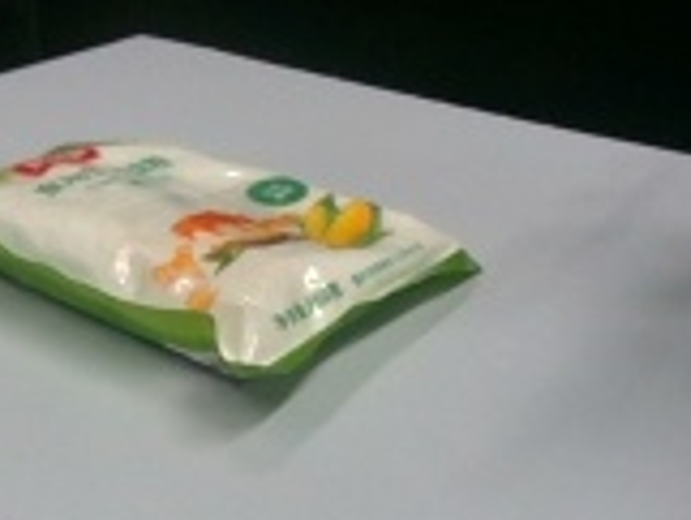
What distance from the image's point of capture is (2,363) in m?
0.306

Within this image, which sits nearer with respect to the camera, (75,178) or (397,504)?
(397,504)

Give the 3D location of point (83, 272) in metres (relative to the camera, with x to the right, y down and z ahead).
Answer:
(-0.090, 0.005, 0.317)

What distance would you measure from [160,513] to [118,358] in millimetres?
80

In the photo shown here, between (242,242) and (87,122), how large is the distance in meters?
0.239

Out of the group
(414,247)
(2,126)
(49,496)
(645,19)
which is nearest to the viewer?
(49,496)

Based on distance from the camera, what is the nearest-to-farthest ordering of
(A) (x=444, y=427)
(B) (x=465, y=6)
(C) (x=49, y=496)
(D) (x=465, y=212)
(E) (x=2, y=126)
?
(C) (x=49, y=496), (A) (x=444, y=427), (D) (x=465, y=212), (E) (x=2, y=126), (B) (x=465, y=6)

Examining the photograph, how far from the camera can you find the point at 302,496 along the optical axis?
0.833ft

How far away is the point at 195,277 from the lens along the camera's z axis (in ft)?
1.000

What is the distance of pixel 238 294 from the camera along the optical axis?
0.298 m

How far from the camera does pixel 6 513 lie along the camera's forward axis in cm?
24.1

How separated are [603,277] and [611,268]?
0.011m

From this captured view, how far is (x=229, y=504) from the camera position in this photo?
250 mm

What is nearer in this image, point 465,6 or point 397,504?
point 397,504

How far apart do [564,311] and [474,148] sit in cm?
18.1

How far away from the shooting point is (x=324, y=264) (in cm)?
32.9

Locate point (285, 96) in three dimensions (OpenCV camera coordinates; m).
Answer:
(-0.038, -0.099, 0.584)

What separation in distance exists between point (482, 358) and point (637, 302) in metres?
0.080

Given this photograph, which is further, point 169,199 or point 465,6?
point 465,6

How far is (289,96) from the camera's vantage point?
58.4 centimetres

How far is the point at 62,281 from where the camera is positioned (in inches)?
12.65

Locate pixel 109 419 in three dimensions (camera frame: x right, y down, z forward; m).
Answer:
(-0.073, 0.049, 0.281)

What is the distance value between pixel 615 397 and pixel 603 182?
19.8cm
